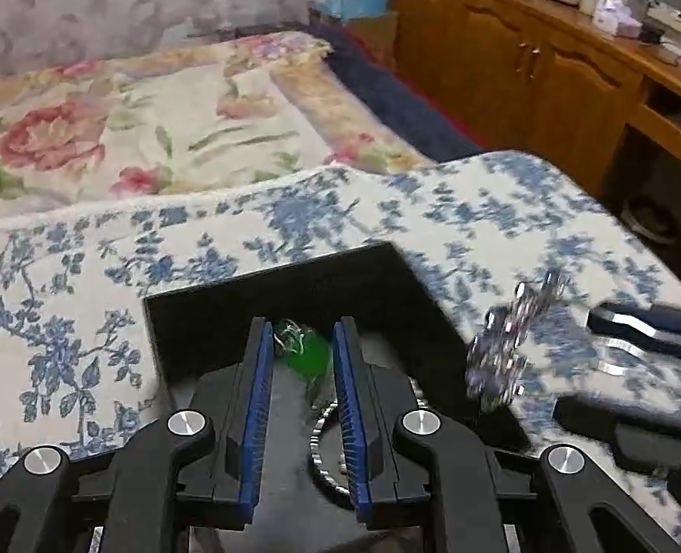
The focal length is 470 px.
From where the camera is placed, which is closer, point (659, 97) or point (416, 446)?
point (416, 446)

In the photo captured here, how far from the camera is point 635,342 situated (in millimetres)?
146

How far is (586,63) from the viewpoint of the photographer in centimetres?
113.7

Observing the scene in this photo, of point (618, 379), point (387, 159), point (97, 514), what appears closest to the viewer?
point (97, 514)

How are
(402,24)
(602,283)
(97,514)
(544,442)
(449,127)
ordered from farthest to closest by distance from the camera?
1. (402,24)
2. (449,127)
3. (602,283)
4. (544,442)
5. (97,514)

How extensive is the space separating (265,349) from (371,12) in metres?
1.890

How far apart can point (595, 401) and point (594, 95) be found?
52.66 inches

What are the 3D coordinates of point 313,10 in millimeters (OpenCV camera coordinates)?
(-99, -1121, 1774)

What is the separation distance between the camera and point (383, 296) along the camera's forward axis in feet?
0.829

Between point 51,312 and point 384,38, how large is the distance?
1.798 m

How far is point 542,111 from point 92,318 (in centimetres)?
144.0

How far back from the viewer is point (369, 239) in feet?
1.076

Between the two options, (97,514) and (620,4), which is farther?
(620,4)

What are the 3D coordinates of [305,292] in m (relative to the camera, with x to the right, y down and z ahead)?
(-0.017, 0.008, 0.232)

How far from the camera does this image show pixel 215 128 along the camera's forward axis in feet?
3.033

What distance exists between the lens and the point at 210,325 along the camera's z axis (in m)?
0.219

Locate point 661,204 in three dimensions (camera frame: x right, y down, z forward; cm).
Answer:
(112.7, -20.8, 136.4)

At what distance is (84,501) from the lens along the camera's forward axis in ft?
0.218

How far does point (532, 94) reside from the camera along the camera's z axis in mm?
1333

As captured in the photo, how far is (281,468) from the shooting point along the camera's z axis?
210 mm

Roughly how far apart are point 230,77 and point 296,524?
1.107 metres

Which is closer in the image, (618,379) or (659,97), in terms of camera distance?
(618,379)

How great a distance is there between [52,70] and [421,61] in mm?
1335
